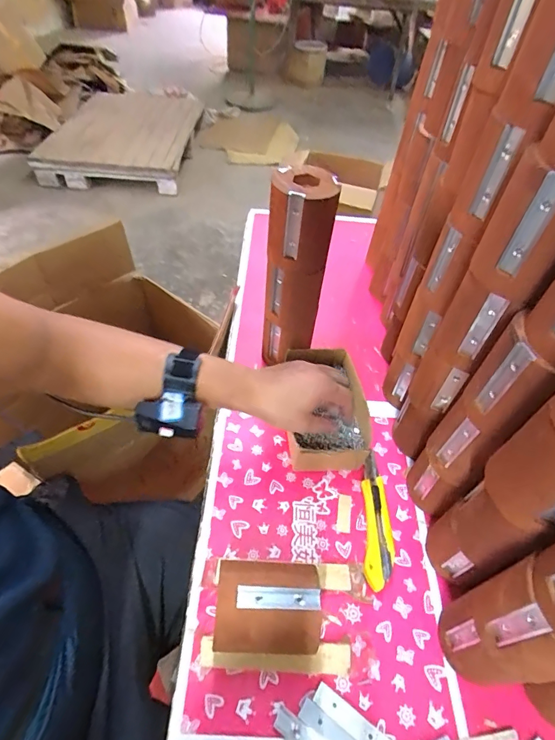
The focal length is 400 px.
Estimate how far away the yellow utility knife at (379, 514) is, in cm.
50.6
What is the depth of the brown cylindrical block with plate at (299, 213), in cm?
48.0
